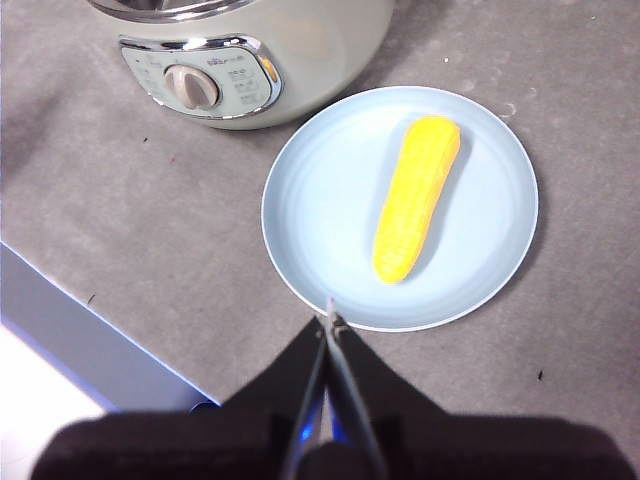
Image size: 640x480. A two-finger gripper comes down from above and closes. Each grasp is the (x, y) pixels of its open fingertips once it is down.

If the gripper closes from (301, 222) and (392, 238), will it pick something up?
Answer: No

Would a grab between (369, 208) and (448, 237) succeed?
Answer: Yes

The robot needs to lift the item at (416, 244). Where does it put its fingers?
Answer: [[377, 198], [451, 213]]

